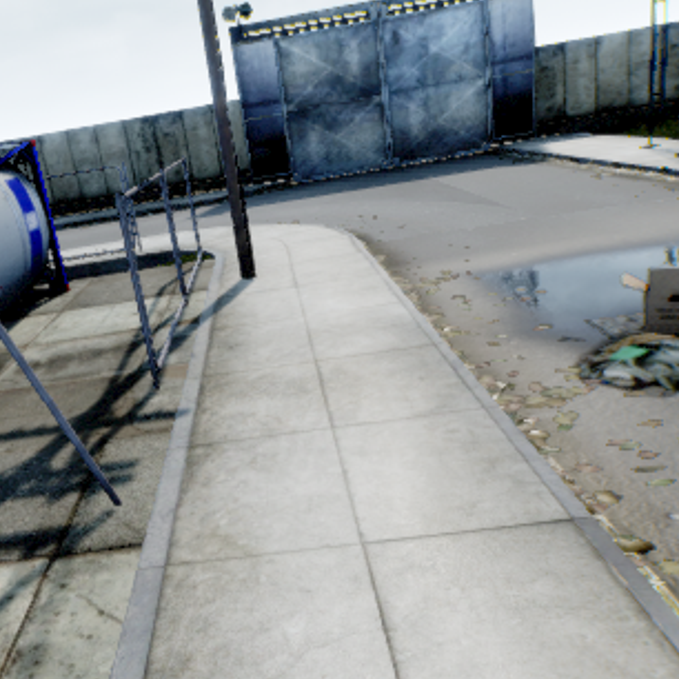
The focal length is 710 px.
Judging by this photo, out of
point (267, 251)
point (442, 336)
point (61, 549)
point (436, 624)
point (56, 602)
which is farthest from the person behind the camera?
point (267, 251)

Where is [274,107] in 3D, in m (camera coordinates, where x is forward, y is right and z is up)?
(29.07, -2.84, 9.43)

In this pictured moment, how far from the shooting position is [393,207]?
19.8 m

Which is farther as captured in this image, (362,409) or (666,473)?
(362,409)

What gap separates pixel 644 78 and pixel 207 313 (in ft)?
86.6

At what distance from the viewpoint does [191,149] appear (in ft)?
95.9

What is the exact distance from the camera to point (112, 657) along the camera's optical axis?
3830mm

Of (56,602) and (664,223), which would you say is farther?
(664,223)

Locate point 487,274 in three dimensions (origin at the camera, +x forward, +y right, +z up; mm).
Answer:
(11834, 2217, 1031)

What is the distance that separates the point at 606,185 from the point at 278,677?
671 inches

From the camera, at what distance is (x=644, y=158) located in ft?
67.0

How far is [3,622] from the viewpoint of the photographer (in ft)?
13.7

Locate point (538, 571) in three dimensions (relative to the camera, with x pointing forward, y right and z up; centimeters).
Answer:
(437, 111, -135)

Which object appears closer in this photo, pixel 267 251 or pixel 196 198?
pixel 267 251

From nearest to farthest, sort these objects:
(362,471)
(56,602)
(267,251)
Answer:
(56,602) → (362,471) → (267,251)

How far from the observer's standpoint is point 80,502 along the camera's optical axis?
5542mm

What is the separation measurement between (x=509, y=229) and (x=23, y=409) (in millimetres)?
10413

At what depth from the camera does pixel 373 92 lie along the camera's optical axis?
1163 inches

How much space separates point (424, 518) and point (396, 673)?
4.72ft

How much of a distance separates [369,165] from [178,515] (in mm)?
26677

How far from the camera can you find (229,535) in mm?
4932

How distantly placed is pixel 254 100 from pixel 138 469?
25.4m

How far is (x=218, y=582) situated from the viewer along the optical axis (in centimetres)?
444
